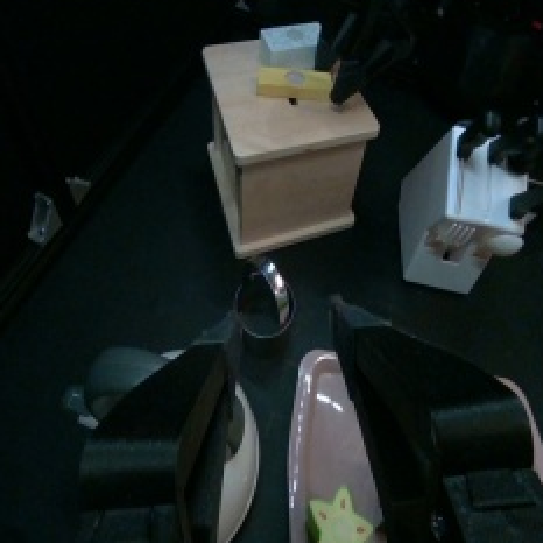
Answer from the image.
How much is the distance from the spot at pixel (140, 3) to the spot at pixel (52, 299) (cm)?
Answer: approximately 26.2cm
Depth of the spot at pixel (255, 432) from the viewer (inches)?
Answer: approximately 10.7in
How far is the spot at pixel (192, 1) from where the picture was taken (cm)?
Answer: approximately 50.3cm
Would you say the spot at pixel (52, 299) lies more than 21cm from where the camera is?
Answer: yes
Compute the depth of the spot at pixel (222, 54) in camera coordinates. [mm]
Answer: approximately 381mm
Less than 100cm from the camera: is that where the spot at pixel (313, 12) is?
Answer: yes
